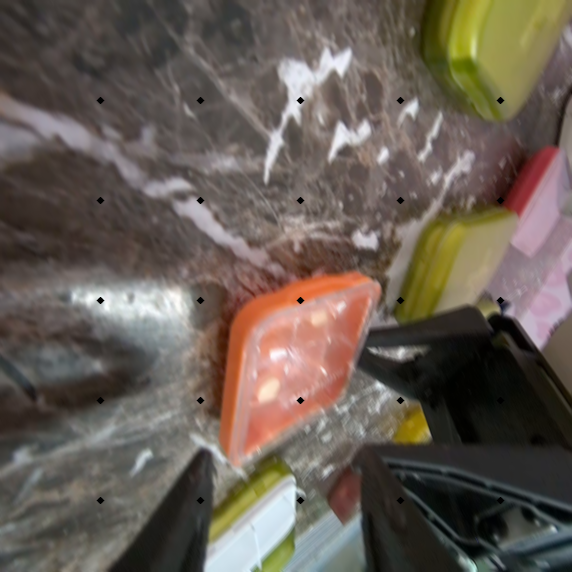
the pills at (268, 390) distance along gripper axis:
3 cm.
